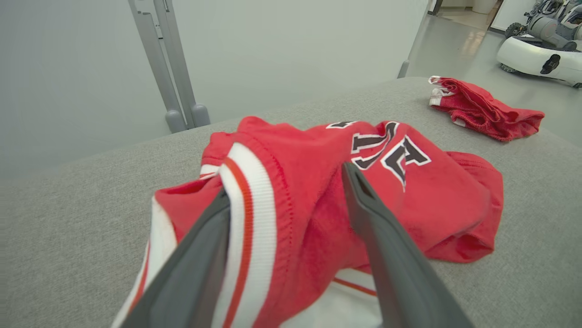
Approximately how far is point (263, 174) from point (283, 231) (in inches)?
0.86

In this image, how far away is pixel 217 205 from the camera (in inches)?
3.05

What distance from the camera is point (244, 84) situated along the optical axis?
2.185 feet

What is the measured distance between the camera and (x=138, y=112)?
0.553m

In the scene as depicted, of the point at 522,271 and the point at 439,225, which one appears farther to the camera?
the point at 522,271

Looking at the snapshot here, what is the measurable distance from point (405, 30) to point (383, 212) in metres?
1.083

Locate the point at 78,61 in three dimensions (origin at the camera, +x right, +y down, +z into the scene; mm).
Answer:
(-433, -193, 431)

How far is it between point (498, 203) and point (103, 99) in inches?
28.25

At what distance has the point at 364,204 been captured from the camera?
7.8cm

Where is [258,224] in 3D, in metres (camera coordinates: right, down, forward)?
(-0.011, 0.024, 0.078)

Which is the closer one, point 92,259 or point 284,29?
point 92,259

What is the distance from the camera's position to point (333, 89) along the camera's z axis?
2.883ft

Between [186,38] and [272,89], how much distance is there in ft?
0.955

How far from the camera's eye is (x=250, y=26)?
57.6cm

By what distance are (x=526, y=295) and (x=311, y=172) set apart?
245mm

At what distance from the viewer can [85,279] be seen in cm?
16.5

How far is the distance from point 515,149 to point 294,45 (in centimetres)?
58.5

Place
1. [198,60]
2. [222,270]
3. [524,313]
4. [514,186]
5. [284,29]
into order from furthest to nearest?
1. [284,29]
2. [198,60]
3. [514,186]
4. [524,313]
5. [222,270]

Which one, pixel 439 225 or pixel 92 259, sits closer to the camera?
pixel 439 225

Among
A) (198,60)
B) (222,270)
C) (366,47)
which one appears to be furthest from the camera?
(366,47)

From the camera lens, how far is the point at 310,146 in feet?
0.332

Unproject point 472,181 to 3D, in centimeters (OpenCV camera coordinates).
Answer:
(14.2, 2.0, 16.8)

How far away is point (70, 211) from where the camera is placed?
0.695ft
